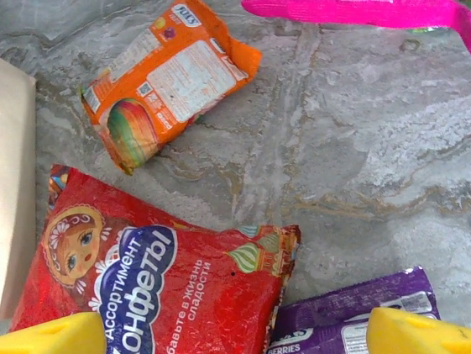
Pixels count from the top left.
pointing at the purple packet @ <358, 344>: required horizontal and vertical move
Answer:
7.8 centimeters to the right and 9.6 centimeters down to line up with the purple packet @ <358, 344>.
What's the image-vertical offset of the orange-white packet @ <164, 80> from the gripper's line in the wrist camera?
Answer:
Target offset 4.6 centimeters up.
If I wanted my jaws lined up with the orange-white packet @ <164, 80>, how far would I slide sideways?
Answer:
Maybe 6.1 centimeters to the left.
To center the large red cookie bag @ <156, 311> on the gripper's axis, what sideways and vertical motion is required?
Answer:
In the gripper's own frame, pointing the fingers straight at the large red cookie bag @ <156, 311> calls for a shift of 5.4 centimeters to the left and 9.6 centimeters down.
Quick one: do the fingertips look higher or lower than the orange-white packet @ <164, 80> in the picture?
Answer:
The fingertips are lower in the picture.
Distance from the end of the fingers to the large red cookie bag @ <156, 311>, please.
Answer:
15.3 centimeters.
